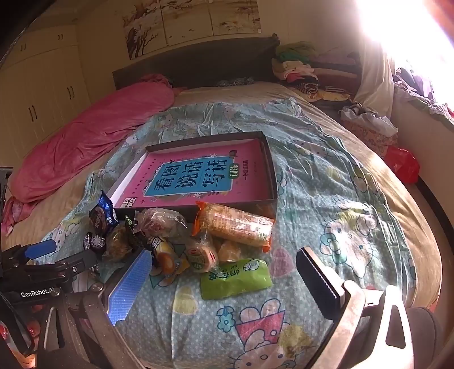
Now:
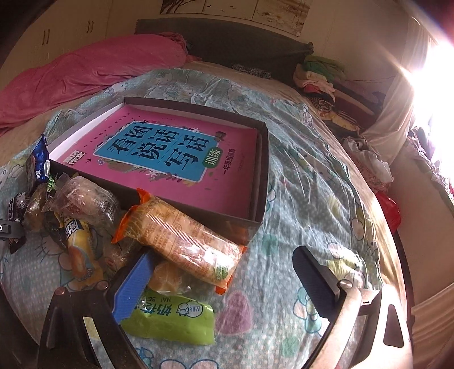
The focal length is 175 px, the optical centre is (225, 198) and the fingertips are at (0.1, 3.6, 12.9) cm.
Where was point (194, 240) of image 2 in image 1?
[241, 220]
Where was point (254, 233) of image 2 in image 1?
[277, 207]
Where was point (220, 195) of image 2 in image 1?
[248, 193]
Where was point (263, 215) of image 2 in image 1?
[280, 196]
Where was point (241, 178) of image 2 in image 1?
[258, 178]
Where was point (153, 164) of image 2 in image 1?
[195, 188]
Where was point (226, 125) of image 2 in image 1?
[234, 143]
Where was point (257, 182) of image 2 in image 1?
[269, 176]
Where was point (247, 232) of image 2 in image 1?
[271, 207]
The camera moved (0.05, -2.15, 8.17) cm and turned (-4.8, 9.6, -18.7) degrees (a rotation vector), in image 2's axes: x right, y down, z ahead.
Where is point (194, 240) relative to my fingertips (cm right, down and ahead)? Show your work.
Same point in image 1: (241, 220)
Lens distortion: small
With the camera's turn undone = (241, 220) rotated by (4.8, -9.6, 18.7) degrees = (207, 205)
Shift in y = 205 - 240 = -35 px
Pixels from centre = 205 - 198 = 7 px
Depth = (focal length × move down - pixels from centre × move ahead) / shift = (175 × (-2.15) - 7 × 8.17) / (-35) = (-376.25 - 57.19) / (-35) = -433.44 / (-35) = 12.4 cm
Right of the camera ≈ -2.3 cm
Down from the camera ≈ 3.1 cm
Offset = (right, down, depth) - fingertips = (-2.3, 3.1, 12.4) - (0.1, 3.6, 12.9) = (-2.4, -0.5, -0.5) cm
Between the fingers? maybe
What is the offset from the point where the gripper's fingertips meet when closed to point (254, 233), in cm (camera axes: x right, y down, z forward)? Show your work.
Same point in image 1: (277, 207)
Lens distortion: small
With the camera's turn undone = (277, 207) rotated by (4.8, -9.6, 18.7) degrees = (244, 203)
Shift in y = 203 - 233 = -30 px
Pixels from centre = 203 - 198 = 5 px
Depth = (focal length × move down - pixels from centre × move ahead) / shift = (175 × (-2.15) - 5 × 8.17) / (-30) = (-376.25 - 40.85) / (-30) = -417.1 / (-30) = 13.9 cm
Right of the camera = (x - centre x) × depth / focal length = (254 - 225) × 13.9 / 175 = 2.3 cm
Down from the camera = (y - centre y) × depth / focal length = (233 - 198) × 13.9 / 175 = 2.8 cm
Offset = (right, down, depth) - fingertips = (2.3, 2.8, 13.9) - (0.1, 3.6, 12.9) = (2.2, -0.8, 1.0) cm
Between the fingers? maybe
